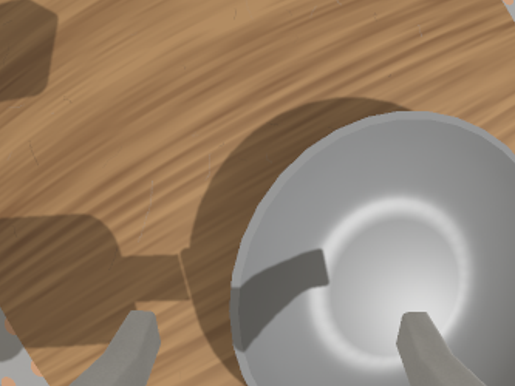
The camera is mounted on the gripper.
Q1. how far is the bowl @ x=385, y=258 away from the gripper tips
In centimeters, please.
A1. Roughly 6 centimeters.

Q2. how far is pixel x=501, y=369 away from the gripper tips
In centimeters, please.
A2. Roughly 11 centimeters.

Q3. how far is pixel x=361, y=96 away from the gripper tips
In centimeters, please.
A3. Roughly 10 centimeters.

